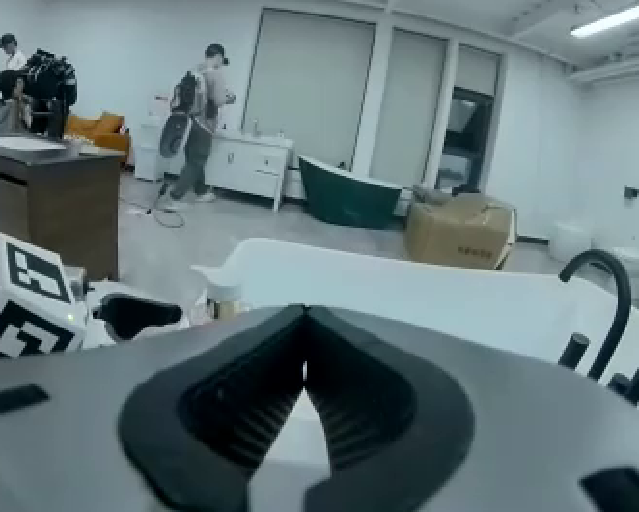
Query: Is it pixel 377,84 or pixel 107,182 that's closer to the camera?
Result: pixel 107,182
Query: How far off is pixel 377,84 from pixel 562,261?
Result: 3.21 m
Query: In this image, is pixel 147,149 over 7.4 m away from the camera? Reply YES or NO.
Result: NO
Query: Estimate, in the real 3D scene, the distance from pixel 107,182 to pixel 130,140.
Result: 3.30 m
Query: For the log: distance between pixel 292,95 and pixel 147,149?
Result: 2.01 m
Query: Can you tell how far pixel 562,261 is from the camera?
Result: 3.08 m
Query: Checking: how far is pixel 470,122 from my camera right now?
Result: 3.38 m
